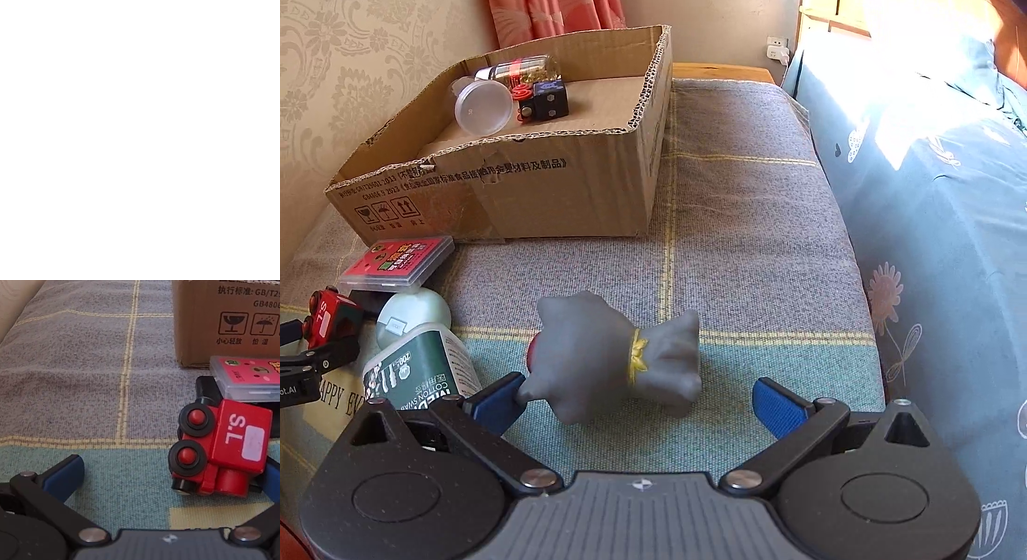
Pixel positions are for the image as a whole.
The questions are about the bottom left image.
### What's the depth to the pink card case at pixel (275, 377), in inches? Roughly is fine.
The camera is separated from the pink card case at pixel (275, 377) by 6 in.

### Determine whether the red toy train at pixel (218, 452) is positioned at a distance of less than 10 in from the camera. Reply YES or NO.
YES

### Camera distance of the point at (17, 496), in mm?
From the lens, the point at (17, 496) is about 87 mm away.

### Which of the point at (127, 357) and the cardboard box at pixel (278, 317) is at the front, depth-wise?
Depth-wise, of the point at (127, 357) and the cardboard box at pixel (278, 317), the nearer is the cardboard box at pixel (278, 317).

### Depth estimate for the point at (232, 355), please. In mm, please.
The distance from the camera to the point at (232, 355) is 188 mm.

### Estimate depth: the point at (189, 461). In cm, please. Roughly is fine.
The range from the camera to the point at (189, 461) is 13 cm.

